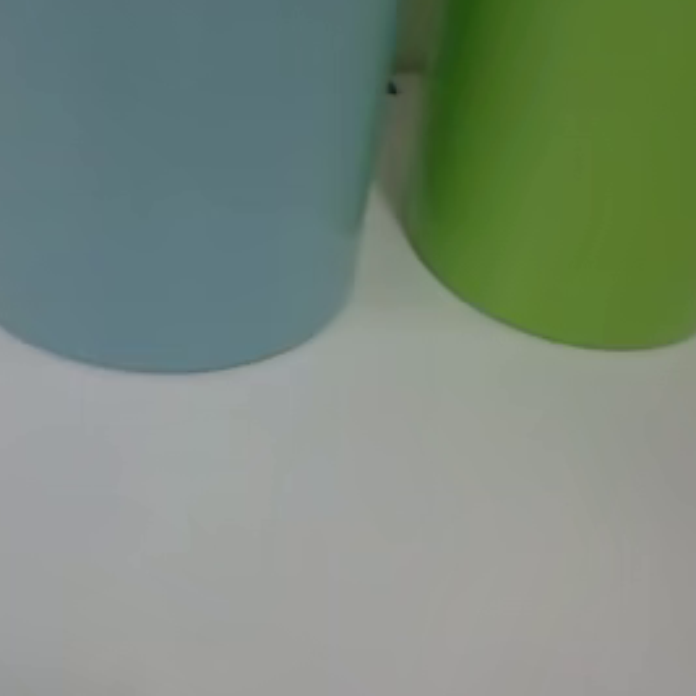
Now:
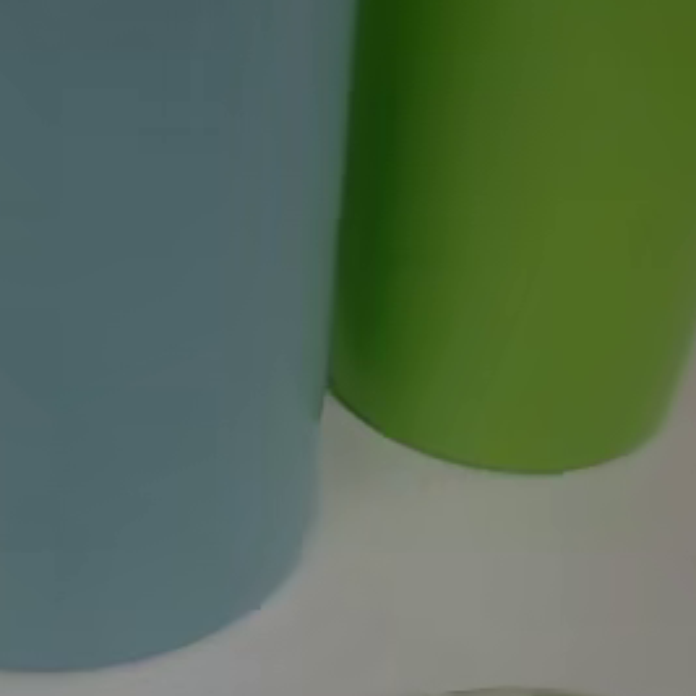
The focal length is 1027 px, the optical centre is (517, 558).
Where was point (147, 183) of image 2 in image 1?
out of view
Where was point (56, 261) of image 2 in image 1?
out of view
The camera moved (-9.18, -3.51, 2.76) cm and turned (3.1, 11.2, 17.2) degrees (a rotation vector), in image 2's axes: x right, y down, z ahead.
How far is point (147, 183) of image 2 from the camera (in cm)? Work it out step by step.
In image 1: out of view, so can't triangulate
Depth ≈ 19.2 cm
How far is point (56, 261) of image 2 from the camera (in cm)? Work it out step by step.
In image 1: out of view, so can't triangulate
Depth ≈ 19.3 cm
